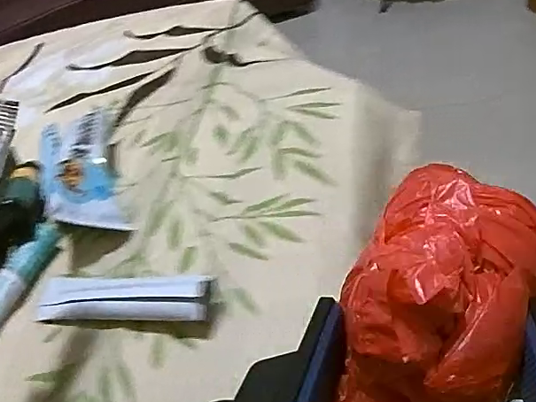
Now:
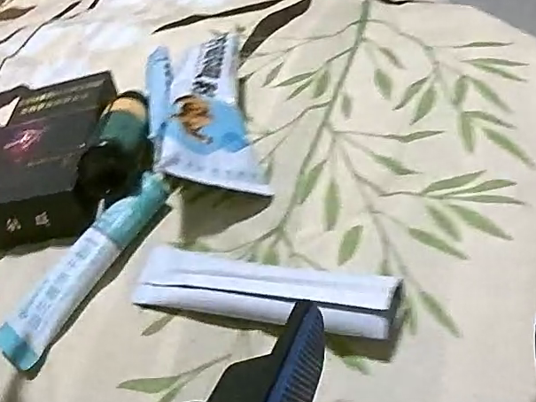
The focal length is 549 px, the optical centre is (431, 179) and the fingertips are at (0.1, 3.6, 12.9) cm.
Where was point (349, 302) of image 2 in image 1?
[174, 294]
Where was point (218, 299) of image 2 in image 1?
[90, 307]
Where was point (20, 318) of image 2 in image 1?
out of view
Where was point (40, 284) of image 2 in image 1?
out of view
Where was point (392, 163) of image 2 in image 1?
[221, 196]
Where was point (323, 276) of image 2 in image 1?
[161, 279]
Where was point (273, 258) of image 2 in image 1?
[131, 274]
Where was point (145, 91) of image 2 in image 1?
[39, 161]
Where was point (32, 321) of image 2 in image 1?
out of view
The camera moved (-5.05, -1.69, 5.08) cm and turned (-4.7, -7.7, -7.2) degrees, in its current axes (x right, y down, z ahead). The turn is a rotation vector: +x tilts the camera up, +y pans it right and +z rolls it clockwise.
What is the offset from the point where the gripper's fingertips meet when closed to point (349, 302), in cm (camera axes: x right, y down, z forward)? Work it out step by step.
Same point in image 1: (174, 294)
Lens distortion: too large to triangulate
Depth by eye ≈ 14.7 cm
Right of the camera = (x − centre x) × depth ÷ focal length = (349 − 431) × 14.7 ÷ 549 = -2.2 cm
Down from the camera = (y − centre y) × depth ÷ focal length = (302 − 179) × 14.7 ÷ 549 = 3.3 cm
From the fingertips = (right, down, depth) − fingertips = (-2.2, 3.3, 14.7) − (0.1, 3.6, 12.9) = (-2.3, -0.3, 1.8) cm
Between the fingers? no
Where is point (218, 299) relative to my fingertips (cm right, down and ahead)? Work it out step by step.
Same point in image 1: (90, 307)
Lens distortion: too large to triangulate
Depth by eye ≈ 15.7 cm
Right of the camera ≈ -6.5 cm
Down from the camera ≈ 3.7 cm
From the fingertips = (right, down, depth) − fingertips = (-6.5, 3.7, 15.7) − (0.1, 3.6, 12.9) = (-6.6, 0.1, 2.8) cm
Between the fingers? no
